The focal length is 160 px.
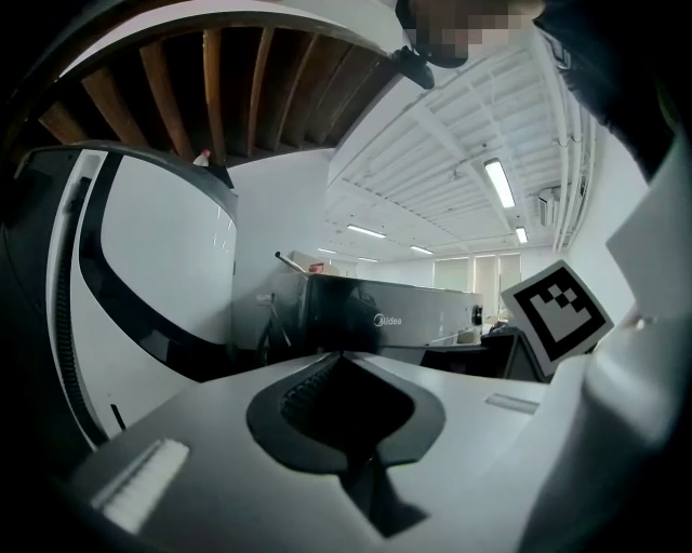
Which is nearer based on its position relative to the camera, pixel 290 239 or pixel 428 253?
pixel 290 239

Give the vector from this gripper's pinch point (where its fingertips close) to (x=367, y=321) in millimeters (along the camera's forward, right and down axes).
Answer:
(55, 18, -4)

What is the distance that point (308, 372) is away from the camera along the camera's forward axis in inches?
3.34

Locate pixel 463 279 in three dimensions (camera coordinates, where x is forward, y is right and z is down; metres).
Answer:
(4.857, 4.146, 0.178)

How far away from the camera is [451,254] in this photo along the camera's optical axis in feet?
17.146

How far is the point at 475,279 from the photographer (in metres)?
4.620

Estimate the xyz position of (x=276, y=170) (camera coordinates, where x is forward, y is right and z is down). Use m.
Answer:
(1.431, -0.673, -1.062)

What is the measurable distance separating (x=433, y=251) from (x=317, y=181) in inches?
183.59

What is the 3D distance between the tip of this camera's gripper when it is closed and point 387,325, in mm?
80

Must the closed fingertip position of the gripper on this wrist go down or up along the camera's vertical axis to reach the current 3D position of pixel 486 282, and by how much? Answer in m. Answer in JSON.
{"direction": "down", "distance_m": 0.219}

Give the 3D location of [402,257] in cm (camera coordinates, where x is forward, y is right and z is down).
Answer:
(583.1, 223.8, -61.3)

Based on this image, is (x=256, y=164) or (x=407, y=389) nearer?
(x=407, y=389)

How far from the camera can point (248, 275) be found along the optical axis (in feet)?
4.492

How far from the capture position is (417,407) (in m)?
0.050

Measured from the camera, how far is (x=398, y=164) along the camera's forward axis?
2.005 m

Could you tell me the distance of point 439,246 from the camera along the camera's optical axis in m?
4.804

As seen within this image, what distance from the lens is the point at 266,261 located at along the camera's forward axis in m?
1.461

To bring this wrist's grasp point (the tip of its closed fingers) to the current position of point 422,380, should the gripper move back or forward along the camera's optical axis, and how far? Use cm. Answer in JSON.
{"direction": "back", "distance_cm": 4.1}

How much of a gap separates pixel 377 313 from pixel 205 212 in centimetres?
34.8

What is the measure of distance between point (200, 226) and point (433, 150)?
2.463 meters

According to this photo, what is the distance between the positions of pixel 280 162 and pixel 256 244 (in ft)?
2.959

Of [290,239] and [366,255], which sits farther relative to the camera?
[366,255]

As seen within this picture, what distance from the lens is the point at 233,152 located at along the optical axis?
1114 millimetres

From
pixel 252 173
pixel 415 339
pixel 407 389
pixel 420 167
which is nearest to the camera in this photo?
pixel 407 389

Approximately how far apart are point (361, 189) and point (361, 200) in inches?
8.92

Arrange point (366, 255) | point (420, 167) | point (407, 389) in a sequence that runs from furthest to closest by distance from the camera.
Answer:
point (366, 255), point (420, 167), point (407, 389)

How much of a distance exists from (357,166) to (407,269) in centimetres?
473.1
